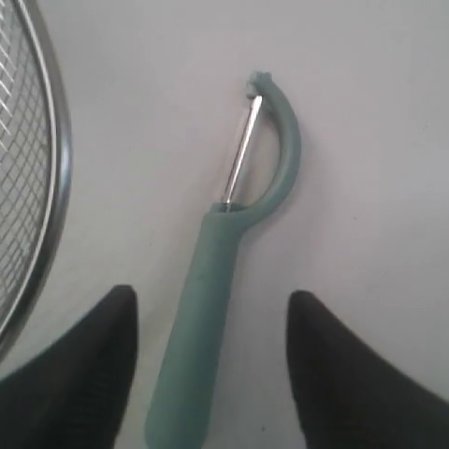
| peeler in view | True |
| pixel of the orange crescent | Not in frame |
